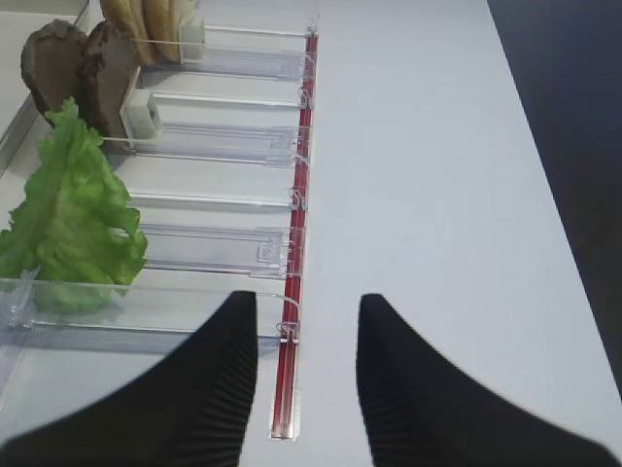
The straight-line distance between the gripper tips and the meat patties at column 83, row 68 is 10.8 in.
The lettuce at column 73, row 224 sits 10.7 in from the camera.
I need to move sideways to line up with the lettuce at column 73, row 224, and the move is 5.3 in to the left.
The side-to-side move that centers the gripper on the red strip at column 293, row 253 is 0.5 in to the left.
